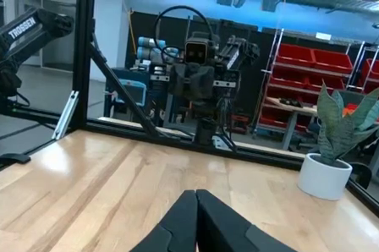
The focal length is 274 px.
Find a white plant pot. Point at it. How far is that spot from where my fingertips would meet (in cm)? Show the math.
Where the fingertips would meet: pixel (193, 200), depth: about 10.9 cm
White plant pot: pixel (325, 176), depth: about 56.3 cm
Ahead = object depth - fingertip depth = 56.3 - 10.9 = 45.4 cm
Right of the fingertips: about 31.8 cm
Down from the fingertips: about 2.9 cm
Distance = sqrt(ahead^2 + right^2 + down^2) = sqrt(45.4^2 + 31.8^2 + 2.9^2) = 55.5 cm
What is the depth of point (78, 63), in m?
0.710
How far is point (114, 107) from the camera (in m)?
2.782
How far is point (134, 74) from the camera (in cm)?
259.1
